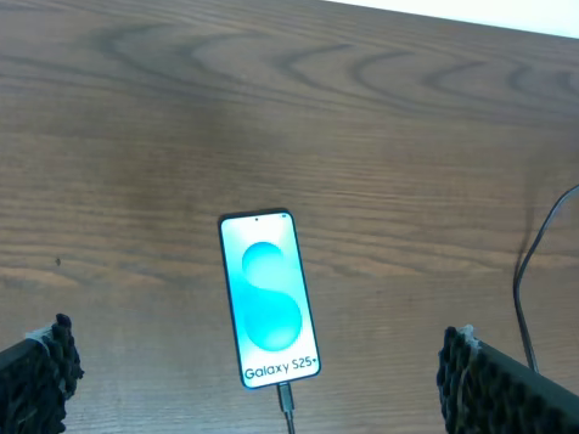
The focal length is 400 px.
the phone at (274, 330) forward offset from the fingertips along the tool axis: 20.8 centimeters
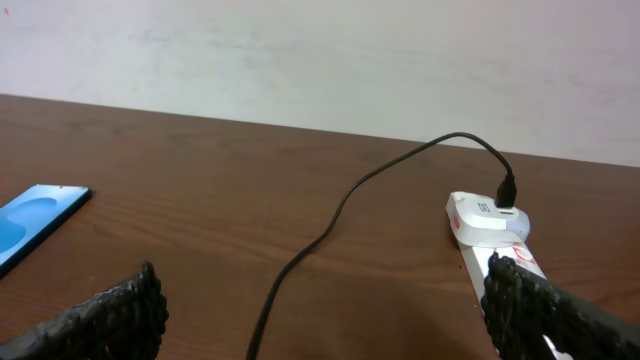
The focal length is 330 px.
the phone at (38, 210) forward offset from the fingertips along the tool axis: 23.8 centimeters
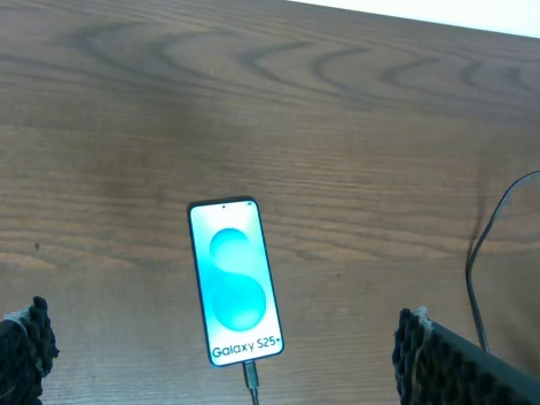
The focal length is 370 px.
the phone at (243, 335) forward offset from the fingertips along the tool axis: 19.4 centimeters
